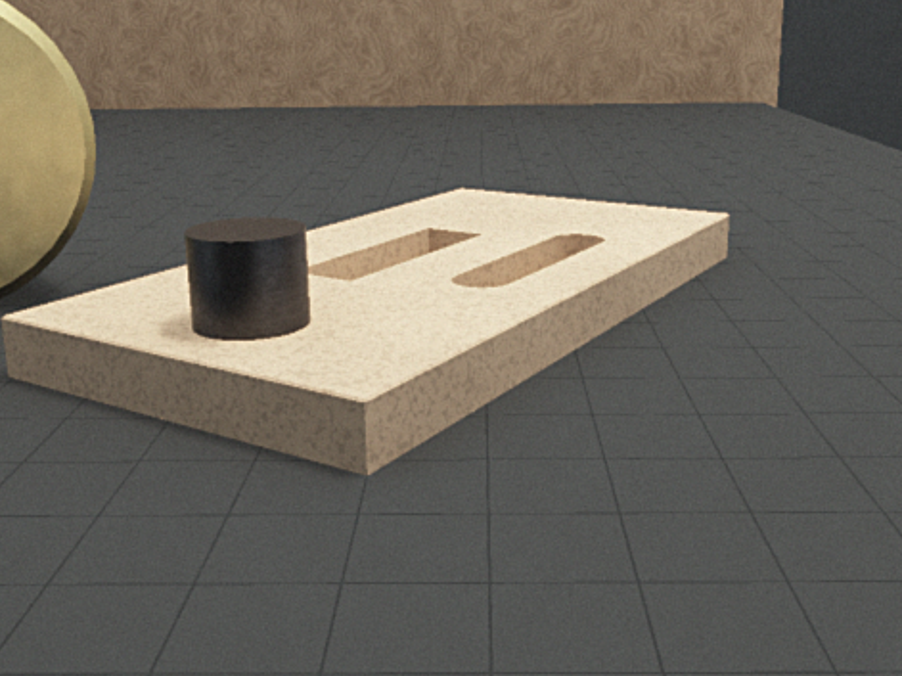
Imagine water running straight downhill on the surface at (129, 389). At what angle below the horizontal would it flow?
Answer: ~90°
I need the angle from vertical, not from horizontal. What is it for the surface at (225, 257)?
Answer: ~0°
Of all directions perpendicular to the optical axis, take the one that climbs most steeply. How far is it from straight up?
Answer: ~18°
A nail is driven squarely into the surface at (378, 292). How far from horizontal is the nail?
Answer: ~90°
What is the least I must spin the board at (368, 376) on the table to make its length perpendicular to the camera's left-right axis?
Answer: ~33°
